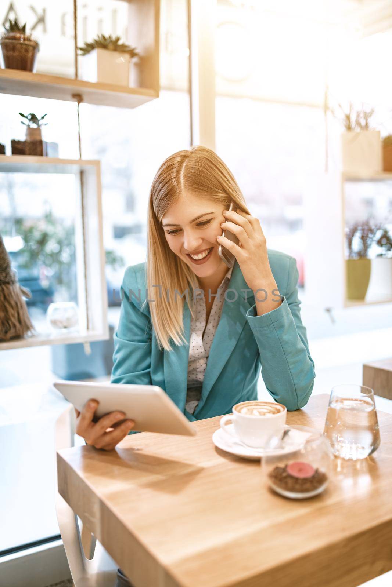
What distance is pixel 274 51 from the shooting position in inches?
93.0

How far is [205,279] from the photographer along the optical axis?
5.21 ft

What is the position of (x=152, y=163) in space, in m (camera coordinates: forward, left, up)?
(2.14, 0.18, 0.54)

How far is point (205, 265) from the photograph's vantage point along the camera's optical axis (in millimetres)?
1435

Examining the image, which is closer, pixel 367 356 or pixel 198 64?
pixel 198 64

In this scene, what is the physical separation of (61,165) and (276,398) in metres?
1.06

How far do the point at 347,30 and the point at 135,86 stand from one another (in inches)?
46.8

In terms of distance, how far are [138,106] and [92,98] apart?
0.72ft

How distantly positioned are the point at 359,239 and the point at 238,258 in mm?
1386

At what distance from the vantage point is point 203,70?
84.1 inches

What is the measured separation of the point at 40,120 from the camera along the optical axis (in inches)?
69.9

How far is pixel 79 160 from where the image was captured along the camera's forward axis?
1744 mm

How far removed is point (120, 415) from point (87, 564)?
46 centimetres

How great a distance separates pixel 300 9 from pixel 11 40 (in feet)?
4.61

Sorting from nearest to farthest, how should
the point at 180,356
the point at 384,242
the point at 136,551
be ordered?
the point at 136,551 < the point at 180,356 < the point at 384,242

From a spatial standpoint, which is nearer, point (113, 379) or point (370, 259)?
point (113, 379)

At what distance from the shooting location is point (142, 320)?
1.46 m

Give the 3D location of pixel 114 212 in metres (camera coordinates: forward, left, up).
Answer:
(2.06, 0.33, 0.33)

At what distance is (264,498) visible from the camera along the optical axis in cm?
75

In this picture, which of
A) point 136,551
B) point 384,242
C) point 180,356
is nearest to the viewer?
point 136,551

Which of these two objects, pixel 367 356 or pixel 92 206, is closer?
pixel 92 206

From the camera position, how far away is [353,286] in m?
2.46

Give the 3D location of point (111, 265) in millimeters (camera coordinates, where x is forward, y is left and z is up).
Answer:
(2080, 341, 114)
